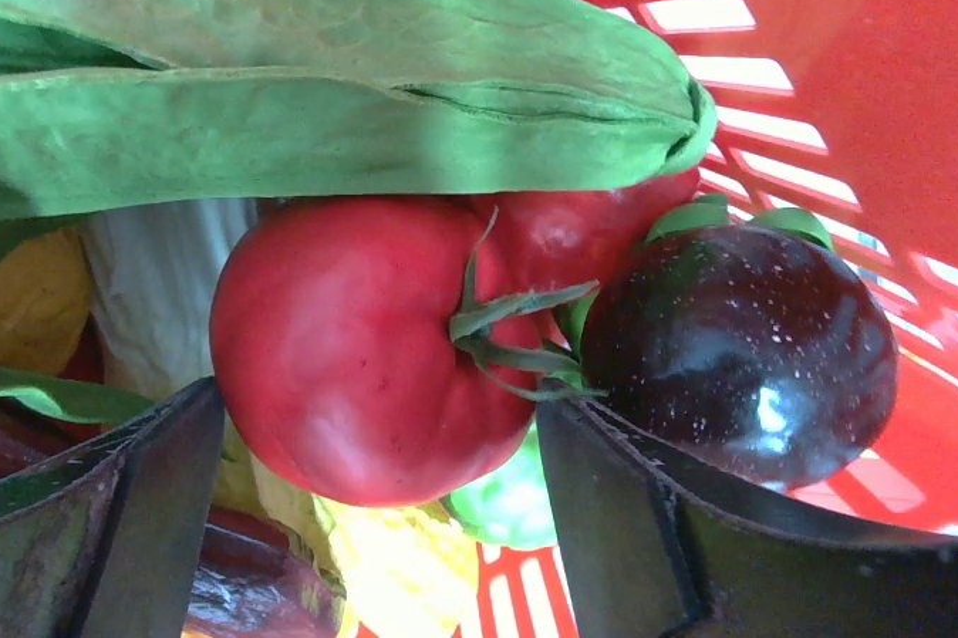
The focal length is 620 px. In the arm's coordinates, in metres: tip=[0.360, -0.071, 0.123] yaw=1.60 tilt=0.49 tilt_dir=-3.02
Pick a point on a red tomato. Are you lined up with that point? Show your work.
Red tomato: at (363, 347)
Spot straight below the gripper: (380, 385)
Gap right in the image: about -0.002 m
Gap up in the image: about 0.021 m
Image right, in the arm's axes = (cos(yaw), sin(yaw)) = (cos(1.60), sin(1.60)) = (-0.029, 1.000)
Image up, in the arm's axes = (-sin(yaw), cos(yaw)) = (-1.000, -0.029)
Move = gap right * image right + gap up * image up = -0.002 * (-0.029, 1.000) + 0.021 * (-1.000, -0.029) = (-0.021, -0.003) m
Target = tip + move = (0.360, -0.071) + (-0.021, -0.003) = (0.339, -0.074) m
Length of the move = sqrt((-0.021)^2 + (-0.003)^2) = 0.021 m
Lined up (within 0.02 m)? 0.021 >= 0.02, so no
